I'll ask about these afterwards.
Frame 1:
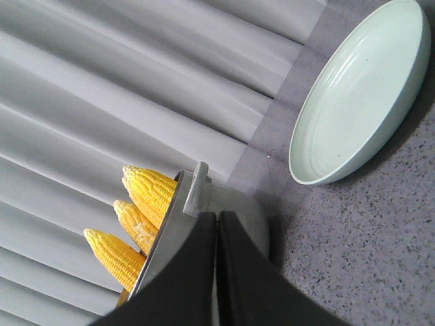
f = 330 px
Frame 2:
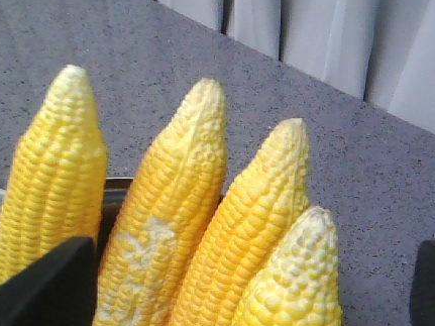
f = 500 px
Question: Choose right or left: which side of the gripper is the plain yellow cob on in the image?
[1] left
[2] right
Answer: 1

